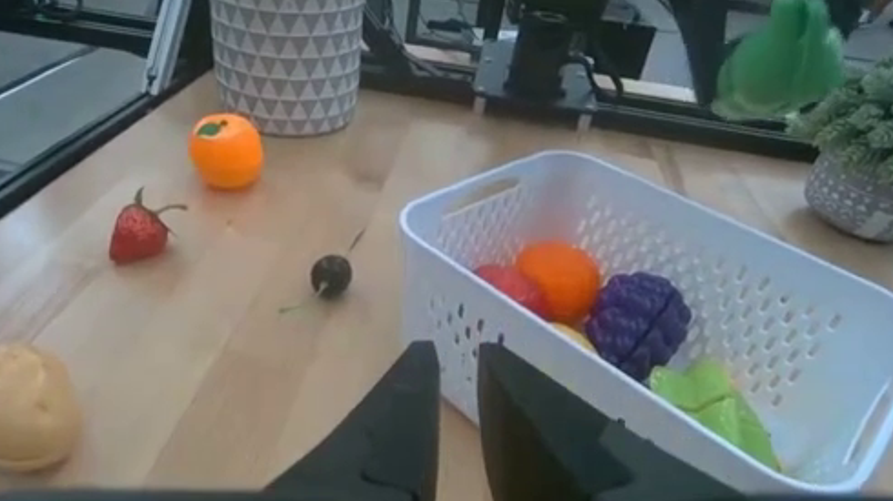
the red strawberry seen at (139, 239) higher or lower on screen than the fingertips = higher
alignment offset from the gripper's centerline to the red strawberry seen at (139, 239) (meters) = 0.161 to the left, 0.045 down
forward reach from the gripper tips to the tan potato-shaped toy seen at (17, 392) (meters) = 0.106
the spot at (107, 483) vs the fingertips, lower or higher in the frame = lower
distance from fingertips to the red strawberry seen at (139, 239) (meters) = 0.295
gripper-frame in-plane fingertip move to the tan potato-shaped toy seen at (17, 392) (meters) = 0.159 to the left, 0.068 down
